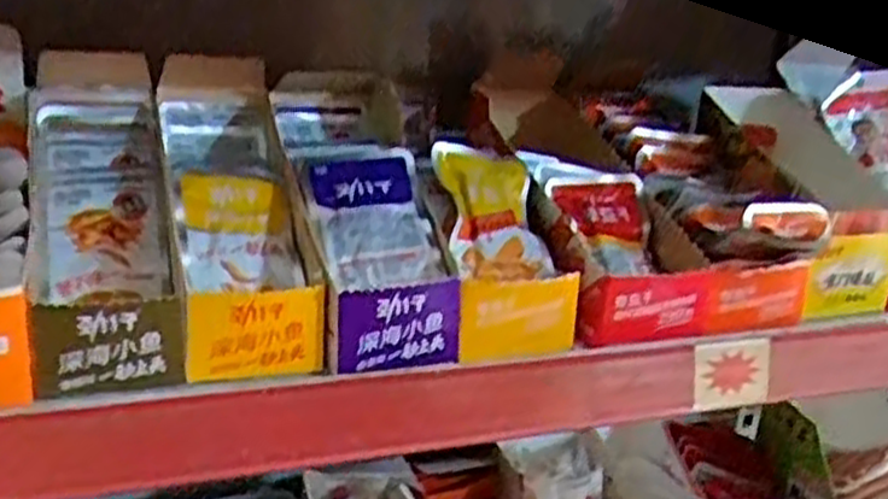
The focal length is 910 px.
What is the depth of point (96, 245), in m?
0.484
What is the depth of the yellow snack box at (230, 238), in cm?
54.6
